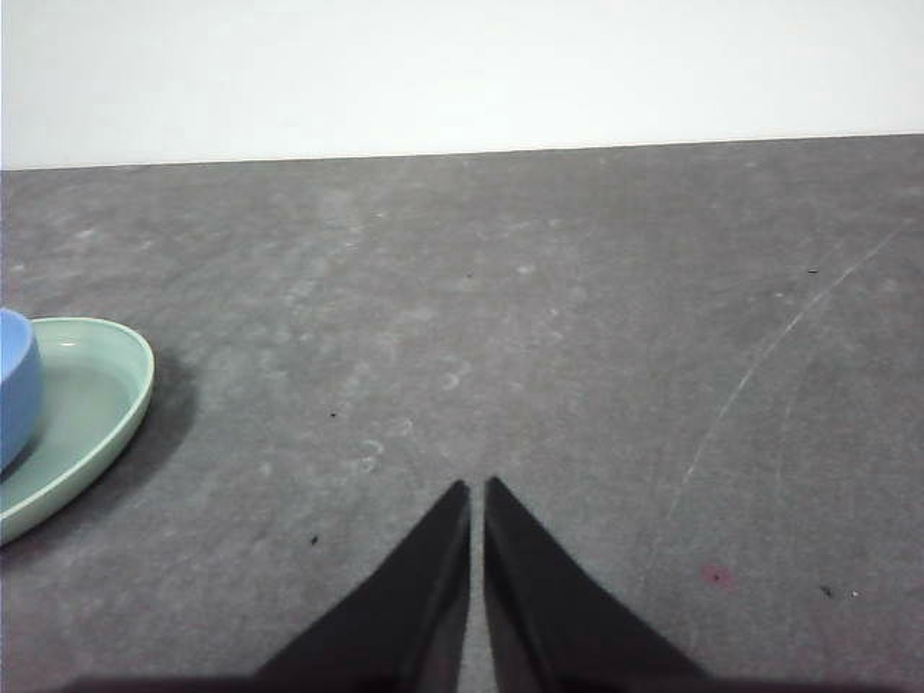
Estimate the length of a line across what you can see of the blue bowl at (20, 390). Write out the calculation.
Actual span ≈ 6.8 cm
Edge pixels: (21, 315), (21, 449)
Span in the image = 449 − 315 = 134 px
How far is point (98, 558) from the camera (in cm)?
27.3
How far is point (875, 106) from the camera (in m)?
0.630
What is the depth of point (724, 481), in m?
0.281
